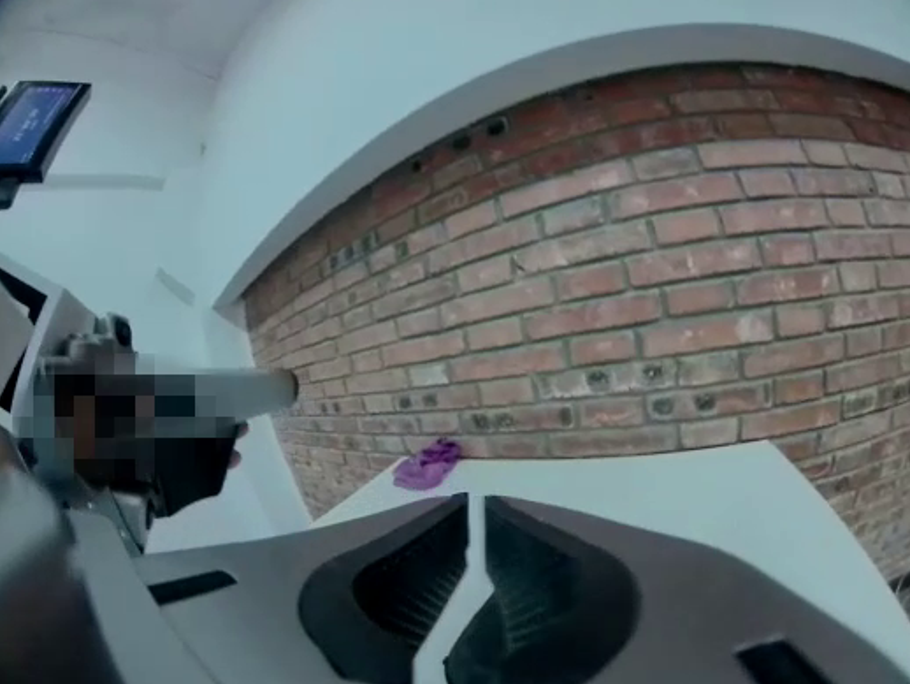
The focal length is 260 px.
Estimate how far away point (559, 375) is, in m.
0.466
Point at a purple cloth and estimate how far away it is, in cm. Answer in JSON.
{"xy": [426, 468], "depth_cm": 52.5}
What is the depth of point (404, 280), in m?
0.568
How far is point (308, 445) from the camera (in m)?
0.923
